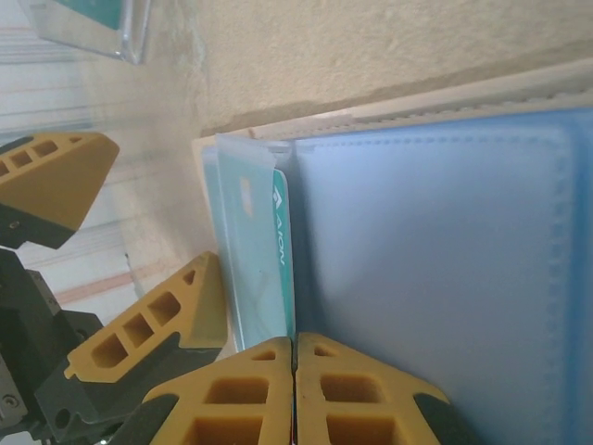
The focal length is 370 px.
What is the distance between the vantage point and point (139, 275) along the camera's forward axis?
1.902ft

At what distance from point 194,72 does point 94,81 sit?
338 mm

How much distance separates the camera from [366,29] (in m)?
0.065

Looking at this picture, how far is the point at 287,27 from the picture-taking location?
0.277 feet

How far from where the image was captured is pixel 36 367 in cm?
15.1

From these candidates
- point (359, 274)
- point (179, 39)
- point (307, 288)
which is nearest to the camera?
point (359, 274)

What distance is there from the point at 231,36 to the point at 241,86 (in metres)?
0.015

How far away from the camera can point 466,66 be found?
0.052 m

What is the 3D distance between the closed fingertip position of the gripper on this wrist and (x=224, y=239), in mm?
57

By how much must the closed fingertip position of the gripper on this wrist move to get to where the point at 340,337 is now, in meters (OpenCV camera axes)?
(0.011, -0.005, -0.004)

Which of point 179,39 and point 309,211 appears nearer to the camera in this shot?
point 309,211

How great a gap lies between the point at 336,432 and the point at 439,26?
0.214 ft

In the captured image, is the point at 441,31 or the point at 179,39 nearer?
the point at 441,31

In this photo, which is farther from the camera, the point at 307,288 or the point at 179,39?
the point at 179,39

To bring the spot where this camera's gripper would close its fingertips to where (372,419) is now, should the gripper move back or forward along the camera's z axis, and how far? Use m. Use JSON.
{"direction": "back", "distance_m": 0.035}

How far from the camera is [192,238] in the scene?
0.215m

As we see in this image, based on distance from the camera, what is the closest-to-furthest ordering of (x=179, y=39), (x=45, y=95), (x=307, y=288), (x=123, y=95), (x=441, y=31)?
(x=441, y=31) → (x=307, y=288) → (x=179, y=39) → (x=123, y=95) → (x=45, y=95)

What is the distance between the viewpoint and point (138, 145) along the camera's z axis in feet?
0.924

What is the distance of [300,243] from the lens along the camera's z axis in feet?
0.314

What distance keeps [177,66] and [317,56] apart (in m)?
0.101

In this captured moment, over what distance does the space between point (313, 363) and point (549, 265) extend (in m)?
0.047

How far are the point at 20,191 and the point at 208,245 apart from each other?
96mm

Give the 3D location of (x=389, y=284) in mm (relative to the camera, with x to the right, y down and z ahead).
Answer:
(19, 12, 71)

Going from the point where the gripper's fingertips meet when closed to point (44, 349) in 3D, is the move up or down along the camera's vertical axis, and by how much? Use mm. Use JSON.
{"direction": "down", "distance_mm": 22}

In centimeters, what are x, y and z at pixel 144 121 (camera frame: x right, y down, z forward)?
(-10.1, -6.6, 24.4)

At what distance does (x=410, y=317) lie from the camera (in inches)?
2.70

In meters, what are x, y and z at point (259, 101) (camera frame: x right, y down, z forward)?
(-0.010, -0.034, 0.105)
